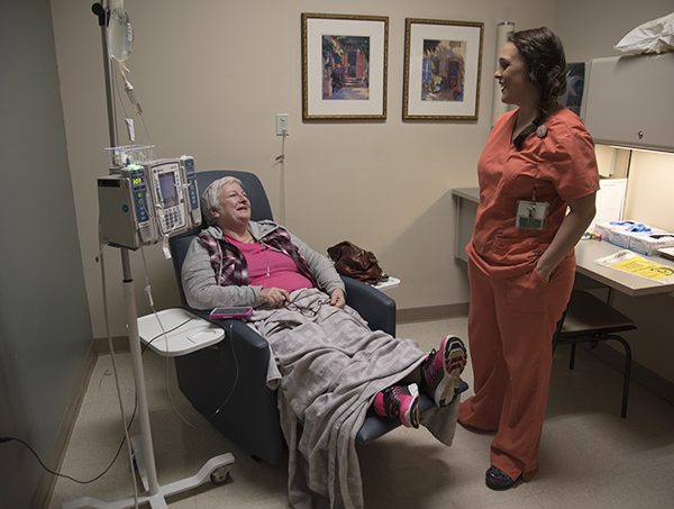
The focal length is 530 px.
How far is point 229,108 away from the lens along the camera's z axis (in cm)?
280

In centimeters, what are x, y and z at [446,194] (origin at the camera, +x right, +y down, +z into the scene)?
(67, -36, 326)

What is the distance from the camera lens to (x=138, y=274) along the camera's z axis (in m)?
2.89

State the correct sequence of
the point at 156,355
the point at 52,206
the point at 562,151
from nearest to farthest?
the point at 562,151 → the point at 52,206 → the point at 156,355

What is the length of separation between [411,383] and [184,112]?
5.95 feet

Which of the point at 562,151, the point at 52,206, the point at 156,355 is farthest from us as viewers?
the point at 156,355

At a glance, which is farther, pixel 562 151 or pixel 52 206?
pixel 52 206

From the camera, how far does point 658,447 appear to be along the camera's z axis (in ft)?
7.23

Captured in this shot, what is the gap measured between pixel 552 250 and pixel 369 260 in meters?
0.98

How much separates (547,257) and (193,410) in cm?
168

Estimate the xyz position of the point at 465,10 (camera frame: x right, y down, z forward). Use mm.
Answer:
(722, -1368, 2998)

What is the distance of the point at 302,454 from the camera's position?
1.84m

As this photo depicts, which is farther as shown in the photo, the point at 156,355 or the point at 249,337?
the point at 156,355

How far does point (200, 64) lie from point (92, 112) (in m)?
0.58

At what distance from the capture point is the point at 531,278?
1.84 m

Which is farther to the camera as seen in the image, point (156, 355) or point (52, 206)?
point (156, 355)

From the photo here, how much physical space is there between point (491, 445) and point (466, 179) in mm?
1694

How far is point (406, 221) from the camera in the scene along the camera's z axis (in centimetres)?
324

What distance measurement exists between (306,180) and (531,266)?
1508 millimetres

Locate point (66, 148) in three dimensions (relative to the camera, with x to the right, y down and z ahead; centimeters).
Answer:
(-134, -53, 266)

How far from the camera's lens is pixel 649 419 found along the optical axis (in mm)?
2387

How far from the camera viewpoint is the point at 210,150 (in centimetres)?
283

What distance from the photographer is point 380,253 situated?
3246 millimetres
